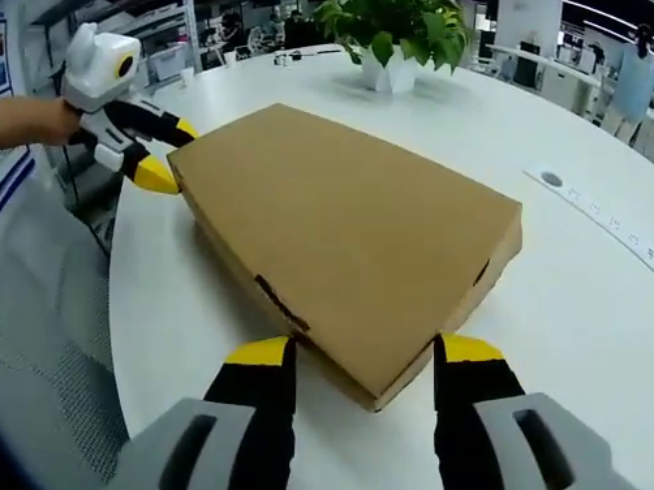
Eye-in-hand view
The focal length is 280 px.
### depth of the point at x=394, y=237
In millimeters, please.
140 mm.

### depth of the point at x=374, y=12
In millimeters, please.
408 mm.

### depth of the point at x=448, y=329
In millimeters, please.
112 mm.

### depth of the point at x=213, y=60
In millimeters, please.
4077 mm.

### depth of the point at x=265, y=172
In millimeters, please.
199 mm.

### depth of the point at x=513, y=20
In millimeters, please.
2804 mm.

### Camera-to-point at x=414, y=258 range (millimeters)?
129 mm.

